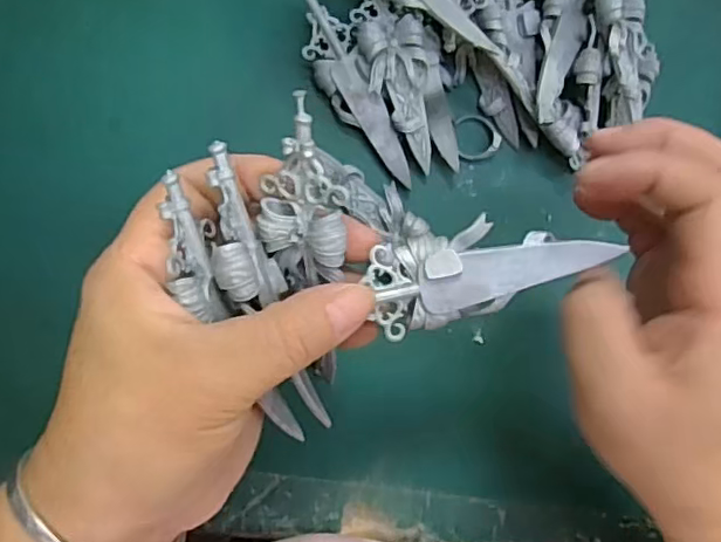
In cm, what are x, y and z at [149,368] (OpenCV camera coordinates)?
(-5.7, 2.6, 18.7)

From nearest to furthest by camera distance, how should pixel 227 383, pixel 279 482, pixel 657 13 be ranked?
pixel 227 383, pixel 279 482, pixel 657 13

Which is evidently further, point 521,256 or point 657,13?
point 657,13

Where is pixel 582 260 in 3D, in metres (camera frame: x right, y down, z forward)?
(0.072, -0.003, 0.215)

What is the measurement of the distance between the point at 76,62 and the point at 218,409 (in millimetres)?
206

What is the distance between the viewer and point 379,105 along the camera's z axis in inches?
12.60

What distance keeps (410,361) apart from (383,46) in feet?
0.483

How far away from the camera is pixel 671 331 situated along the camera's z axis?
20.8 cm

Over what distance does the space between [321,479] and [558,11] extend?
24.8 centimetres

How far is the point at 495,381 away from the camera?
0.325m

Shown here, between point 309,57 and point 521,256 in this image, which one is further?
point 309,57

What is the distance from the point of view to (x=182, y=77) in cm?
31.8

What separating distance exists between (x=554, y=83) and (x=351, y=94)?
3.80 inches

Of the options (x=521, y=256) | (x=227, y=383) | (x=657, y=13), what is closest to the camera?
(x=227, y=383)

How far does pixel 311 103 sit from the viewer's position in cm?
32.3

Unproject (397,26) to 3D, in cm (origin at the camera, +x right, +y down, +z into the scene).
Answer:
(1.7, -11.3, 31.1)

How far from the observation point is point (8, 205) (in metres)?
0.307

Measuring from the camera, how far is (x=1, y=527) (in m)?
0.195

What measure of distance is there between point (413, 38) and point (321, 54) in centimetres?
4.4

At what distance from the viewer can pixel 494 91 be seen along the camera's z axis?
331 mm

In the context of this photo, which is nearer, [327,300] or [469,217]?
[327,300]

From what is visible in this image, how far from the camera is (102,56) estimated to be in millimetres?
316

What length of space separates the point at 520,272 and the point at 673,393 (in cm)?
5.9
